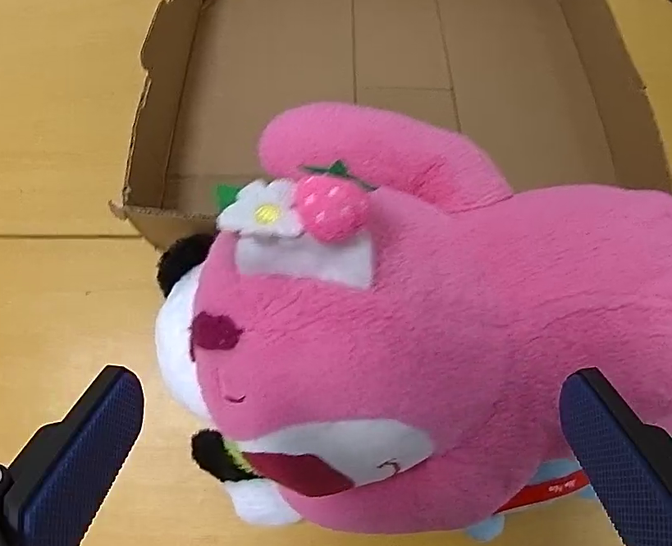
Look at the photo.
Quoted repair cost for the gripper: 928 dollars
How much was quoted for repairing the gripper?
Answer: The quoted repair cost is 928 dollars.
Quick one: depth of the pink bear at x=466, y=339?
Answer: 18.6 cm
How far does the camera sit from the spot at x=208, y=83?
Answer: 45.9 cm
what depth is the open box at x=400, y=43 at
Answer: 48.5 cm
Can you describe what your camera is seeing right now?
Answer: A large pink plush toy lies on its side on a yellowish wooden surface, with other soft toys partly hidden beneath it. Behind it is an open cardboard box, and the two dark gripper fingers show at the lower left and lower right.
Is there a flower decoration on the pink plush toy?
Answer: Yes, there is a white flower with a yellow center on it.
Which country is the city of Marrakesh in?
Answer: Morocco
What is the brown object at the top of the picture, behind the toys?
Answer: An open cardboard box
